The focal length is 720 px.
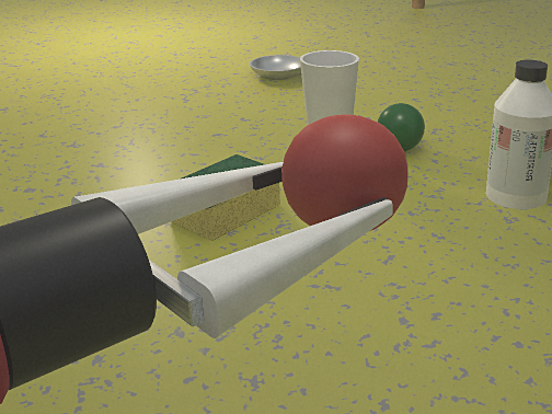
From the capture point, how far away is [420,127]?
0.818 m

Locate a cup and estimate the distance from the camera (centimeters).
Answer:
(329, 83), 78.6 centimeters

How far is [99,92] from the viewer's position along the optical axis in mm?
1073

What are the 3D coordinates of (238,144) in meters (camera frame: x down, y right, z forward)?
(-0.077, -0.045, 0.885)

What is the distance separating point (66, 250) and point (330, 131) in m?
0.147

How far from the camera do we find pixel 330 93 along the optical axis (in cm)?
79.2

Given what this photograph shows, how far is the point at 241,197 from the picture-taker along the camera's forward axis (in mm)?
689

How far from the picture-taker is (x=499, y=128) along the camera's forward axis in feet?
2.256

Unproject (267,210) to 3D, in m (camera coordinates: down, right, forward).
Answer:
(0.004, -0.008, 0.724)

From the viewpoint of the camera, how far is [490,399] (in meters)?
0.476

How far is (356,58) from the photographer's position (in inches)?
31.57

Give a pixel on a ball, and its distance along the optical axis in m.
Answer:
[403,124], 0.811 m

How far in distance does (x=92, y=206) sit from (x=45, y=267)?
0.121ft

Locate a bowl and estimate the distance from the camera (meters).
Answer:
(276, 65), 1.144 meters

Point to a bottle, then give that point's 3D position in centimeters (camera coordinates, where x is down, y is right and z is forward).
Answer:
[522, 139], at (-6.5, 23.7, 67.4)

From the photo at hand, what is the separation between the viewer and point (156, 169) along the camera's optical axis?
0.828 m
